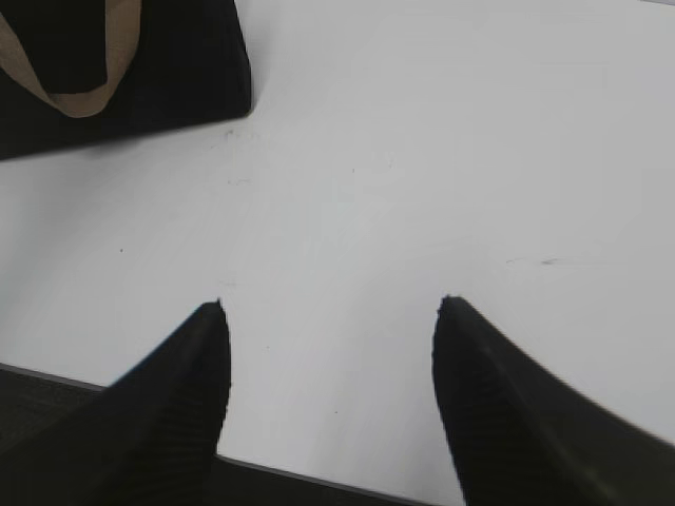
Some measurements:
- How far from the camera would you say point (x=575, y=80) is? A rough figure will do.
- ~50 centimeters
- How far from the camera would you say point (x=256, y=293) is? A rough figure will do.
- ~37 centimeters
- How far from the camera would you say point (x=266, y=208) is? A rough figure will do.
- ~41 centimeters
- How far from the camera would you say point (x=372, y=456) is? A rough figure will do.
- ~30 centimeters
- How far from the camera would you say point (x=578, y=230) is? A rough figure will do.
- ~40 centimeters
